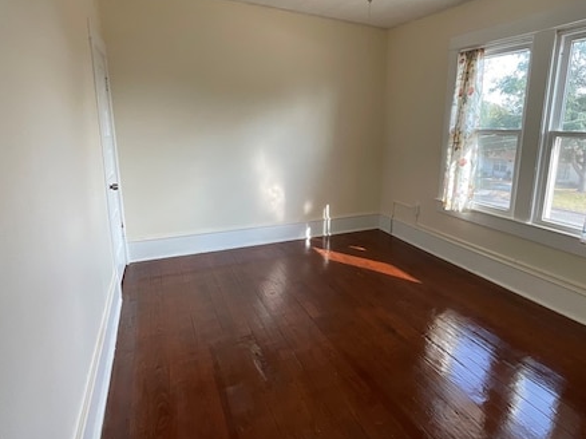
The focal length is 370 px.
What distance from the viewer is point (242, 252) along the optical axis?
4.01 m

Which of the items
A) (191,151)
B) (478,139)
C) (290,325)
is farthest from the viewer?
(191,151)

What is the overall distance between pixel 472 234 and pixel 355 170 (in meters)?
1.71

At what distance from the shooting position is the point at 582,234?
2.33m

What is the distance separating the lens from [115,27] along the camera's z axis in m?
3.26

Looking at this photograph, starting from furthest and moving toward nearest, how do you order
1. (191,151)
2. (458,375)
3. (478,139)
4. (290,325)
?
(191,151), (478,139), (290,325), (458,375)

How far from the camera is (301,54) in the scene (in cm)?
390

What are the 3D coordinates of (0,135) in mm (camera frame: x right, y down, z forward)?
(-693, -207, 974)

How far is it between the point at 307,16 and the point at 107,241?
2.93 meters

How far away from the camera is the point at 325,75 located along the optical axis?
406cm

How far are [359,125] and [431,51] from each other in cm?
118

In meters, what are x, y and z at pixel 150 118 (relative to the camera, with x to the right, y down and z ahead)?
(-1.28, -0.94, 3.53)

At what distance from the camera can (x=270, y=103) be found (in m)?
3.90

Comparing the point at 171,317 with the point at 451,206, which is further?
the point at 451,206

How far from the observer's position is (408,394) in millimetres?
1892

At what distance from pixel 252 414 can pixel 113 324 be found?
3.95ft

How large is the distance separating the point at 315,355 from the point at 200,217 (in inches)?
85.3

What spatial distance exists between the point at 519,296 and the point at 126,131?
370 centimetres

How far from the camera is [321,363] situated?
217cm

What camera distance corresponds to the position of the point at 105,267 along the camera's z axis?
8.34 feet

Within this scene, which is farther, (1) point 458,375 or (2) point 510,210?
(2) point 510,210

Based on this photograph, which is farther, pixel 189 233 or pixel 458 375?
pixel 189 233

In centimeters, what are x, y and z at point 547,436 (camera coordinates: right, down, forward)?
(116, 98, 157)
